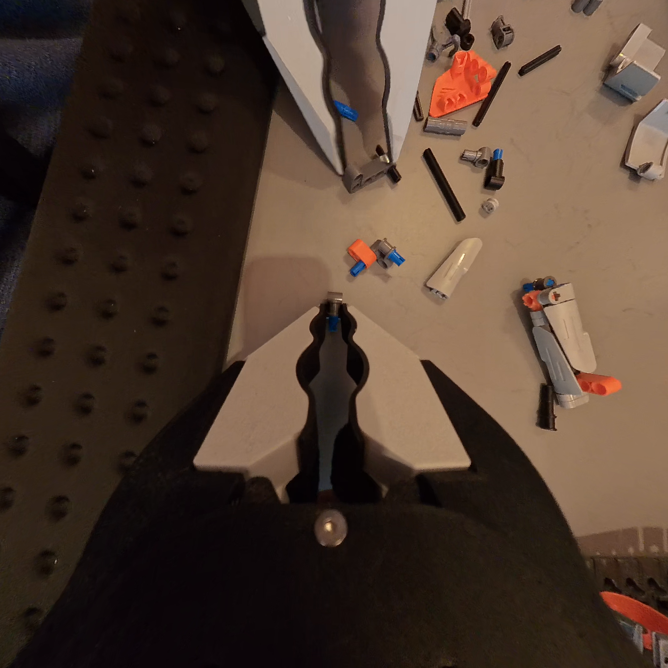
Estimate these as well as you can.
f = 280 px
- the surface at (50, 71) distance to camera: 13.9 cm.
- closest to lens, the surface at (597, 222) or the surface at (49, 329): The surface at (49, 329).
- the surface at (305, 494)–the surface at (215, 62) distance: 22.6 cm.
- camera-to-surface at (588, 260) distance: 16.8 cm.
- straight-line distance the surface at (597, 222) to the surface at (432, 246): 10.6 cm.
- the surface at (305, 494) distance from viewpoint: 14.4 cm.
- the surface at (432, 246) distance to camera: 16.4 cm.
